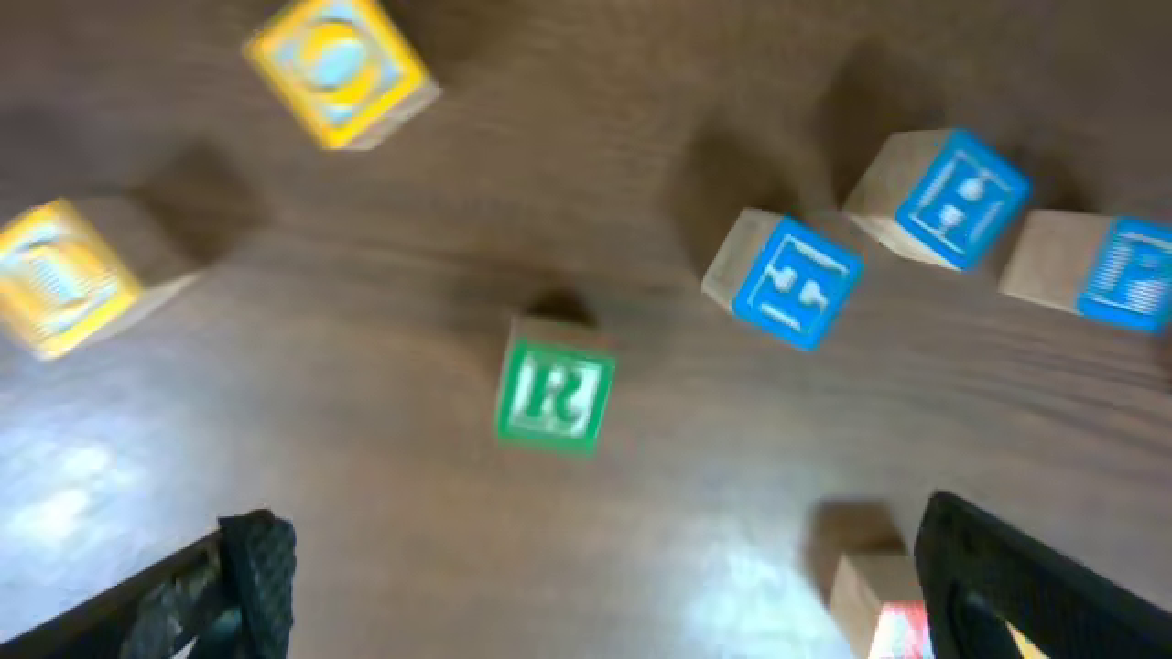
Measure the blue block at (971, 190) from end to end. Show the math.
Actual span ≈ 3.1 cm
Opposite edges: (928, 249), (997, 156)
Span in pixels = √((997 − 928)² + (249 − 156)²) = 116 px
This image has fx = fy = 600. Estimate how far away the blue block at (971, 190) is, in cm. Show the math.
Depth = focal length × actual span ÷ span in pixels = 600 × 3.1 ÷ 116 = 16.0 cm
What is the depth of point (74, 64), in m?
0.165
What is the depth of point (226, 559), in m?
0.076
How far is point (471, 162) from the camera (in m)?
0.182
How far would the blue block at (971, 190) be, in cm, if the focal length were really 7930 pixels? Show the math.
Depth = focal length × actual span ÷ span in pixels = 7930 × 3.1 ÷ 116 = 211.9 cm
